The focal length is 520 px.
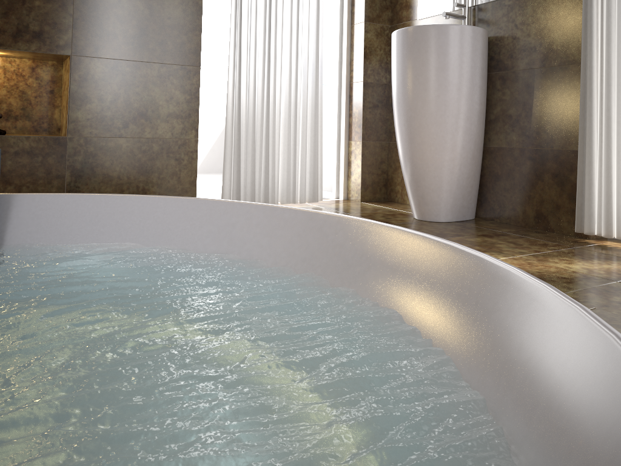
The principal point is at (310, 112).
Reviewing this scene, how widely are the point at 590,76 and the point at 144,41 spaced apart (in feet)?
6.35

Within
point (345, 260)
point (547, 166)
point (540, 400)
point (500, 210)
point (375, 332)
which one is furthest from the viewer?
point (500, 210)

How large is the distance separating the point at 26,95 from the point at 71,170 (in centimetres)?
47

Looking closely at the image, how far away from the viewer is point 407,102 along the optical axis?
7.95 feet

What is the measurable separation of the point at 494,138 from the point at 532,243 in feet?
2.11

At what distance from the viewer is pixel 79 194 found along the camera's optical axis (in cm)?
149

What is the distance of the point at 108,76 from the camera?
7.79ft

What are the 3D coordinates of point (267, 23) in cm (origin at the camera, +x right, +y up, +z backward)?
(-22, 47, -276)

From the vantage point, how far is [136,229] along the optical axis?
1426mm

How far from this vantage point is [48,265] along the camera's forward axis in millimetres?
1171

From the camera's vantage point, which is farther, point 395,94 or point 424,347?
point 395,94

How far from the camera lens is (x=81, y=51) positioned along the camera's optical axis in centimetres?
232

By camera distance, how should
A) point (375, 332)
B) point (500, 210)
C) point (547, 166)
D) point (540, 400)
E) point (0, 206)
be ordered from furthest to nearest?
point (500, 210), point (547, 166), point (0, 206), point (375, 332), point (540, 400)

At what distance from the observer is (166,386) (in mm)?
650

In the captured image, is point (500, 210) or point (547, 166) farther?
point (500, 210)

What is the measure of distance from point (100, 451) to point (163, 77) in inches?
82.8

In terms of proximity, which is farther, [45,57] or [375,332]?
[45,57]

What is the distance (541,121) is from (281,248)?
1539mm

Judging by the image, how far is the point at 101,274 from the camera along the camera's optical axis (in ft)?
3.66

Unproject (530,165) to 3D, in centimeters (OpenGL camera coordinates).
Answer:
(99, -24, -235)

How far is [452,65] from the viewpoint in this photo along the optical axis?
233 cm

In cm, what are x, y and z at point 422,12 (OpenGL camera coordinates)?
(64, 57, -298)

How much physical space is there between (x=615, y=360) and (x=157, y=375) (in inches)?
20.7
